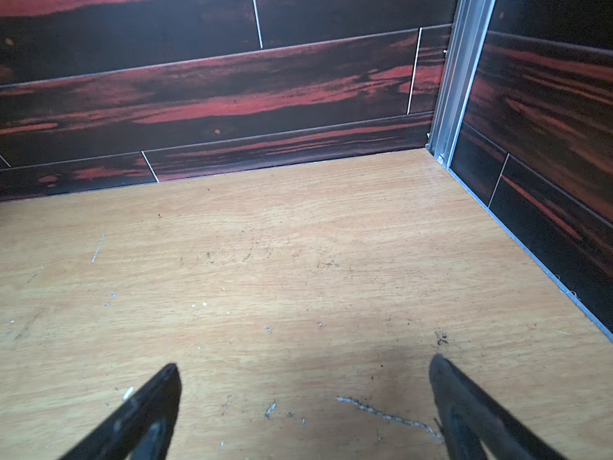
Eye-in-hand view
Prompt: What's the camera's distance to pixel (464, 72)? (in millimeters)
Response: About 384 mm

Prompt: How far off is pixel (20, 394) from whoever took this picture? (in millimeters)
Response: About 197 mm

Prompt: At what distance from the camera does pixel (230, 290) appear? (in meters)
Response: About 0.253 m

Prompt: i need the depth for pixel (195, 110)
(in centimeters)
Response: About 40.3 cm

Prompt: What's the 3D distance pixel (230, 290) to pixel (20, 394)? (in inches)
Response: About 6.8 in

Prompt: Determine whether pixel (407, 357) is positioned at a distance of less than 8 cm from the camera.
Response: Nope

